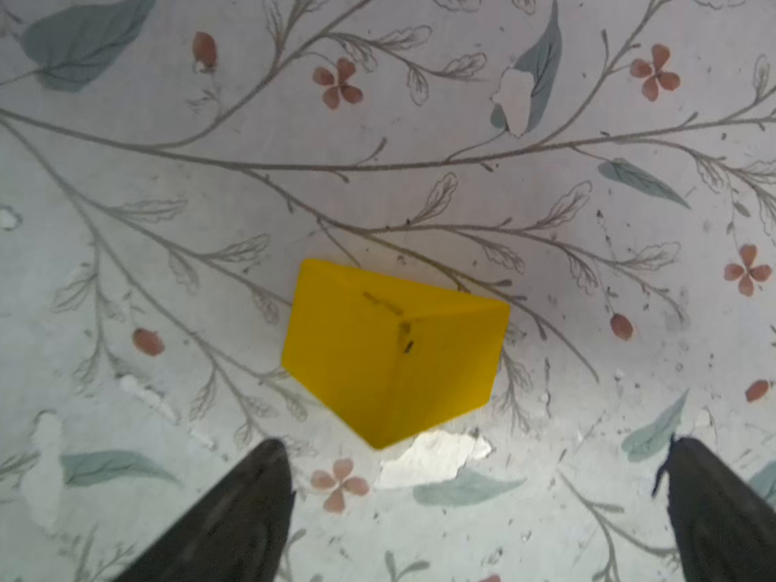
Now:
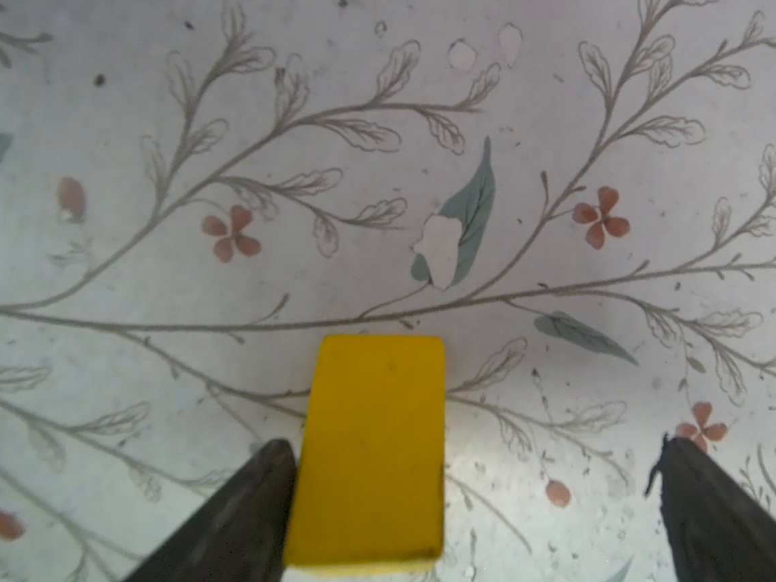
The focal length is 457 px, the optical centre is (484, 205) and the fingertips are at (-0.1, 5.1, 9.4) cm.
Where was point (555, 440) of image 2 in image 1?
[618, 277]
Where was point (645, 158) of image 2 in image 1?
[693, 19]
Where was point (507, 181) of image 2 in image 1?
[572, 39]
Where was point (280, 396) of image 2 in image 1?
[379, 230]
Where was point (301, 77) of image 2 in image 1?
out of view
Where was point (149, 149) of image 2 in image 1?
[269, 7]
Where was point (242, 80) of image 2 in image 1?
out of view
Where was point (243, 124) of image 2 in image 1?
out of view
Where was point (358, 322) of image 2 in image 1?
[446, 164]
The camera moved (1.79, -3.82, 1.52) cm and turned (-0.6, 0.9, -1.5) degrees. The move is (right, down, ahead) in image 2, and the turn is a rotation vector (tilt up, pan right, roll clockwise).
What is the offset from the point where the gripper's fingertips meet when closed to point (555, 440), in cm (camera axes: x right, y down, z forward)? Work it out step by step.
Match in image 1: (618, 277)
Lens distortion: small
Without the rotation = (618, 277) rotated by (0.6, -0.9, 1.5) degrees = (608, 275)
Parallax in y = 275 − 440 = -165 px
Pixels from centre = 275 − 205 = 70 px
Depth = (focal length × move down − pixels from centre × move ahead) ÷ parallax = (457 × (-3.82) − 70 × 1.52) ÷ (-165) = (-1745.74 − 106.4) ÷ (-165) = -1852.14 ÷ (-165) = 11.2 cm
Right of the camera ≈ 1.8 cm
Down from the camera ≈ 5.5 cm
Offset = (right, down, depth) − fingertips = (1.8, 5.5, 11.2) − (-0.1, 5.1, 9.4) = (1.9, 0.4, 1.8) cm
Is that point where the fingertips would close? no
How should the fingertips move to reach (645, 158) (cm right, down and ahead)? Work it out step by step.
Match in image 1: (693, 19)
Lens distortion: small
Without the rotation = (693, 19) rotated by (0.6, -0.9, 1.5) degrees = (690, 20)
Parallax in y = 20 − 158 = -138 px
Pixels from centre = 20 − 205 = -185 px
Depth = (focal length × move down − pixels from centre × move ahead) ÷ parallax = (457 × (-3.82) − (-185) × 1.52) ÷ (-138) = (-1745.74 − (-281.2)) ÷ (-138) = -1464.54 ÷ (-138) = 10.6 cm
Right of the camera = (x − centre x) × depth ÷ focal length = (645 − 484) × 10.6 ÷ 457 = 3.7 cm
Down from the camera = (y − centre y) × depth ÷ focal length = (158 − 205) × 10.6 ÷ 457 = -1.1 cm
Offset = (right, down, depth) − fingertips = (3.7, -1.1, 10.6) − (-0.1, 5.1, 9.4) = (3.8, -6.2, 1.2) cm
Is that point where the fingertips would close? no
